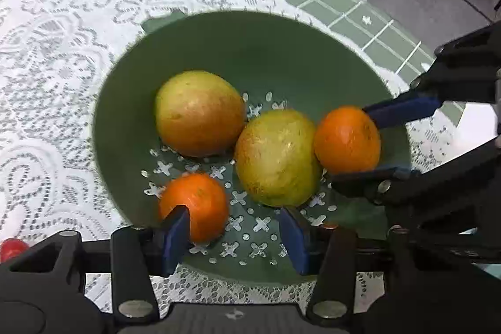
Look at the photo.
If I'm looking through this camera, how far away is the red tomato? (Unit: mm) Roughly is fine.

The camera is 176 millimeters from the red tomato.

Is the yellow fruit at <199, 111>'s width bigger than 100 millimeters?

no

The green bowl — depth? (Unit: mm) Roughly is fine.

It's roughly 264 millimeters from the lens.

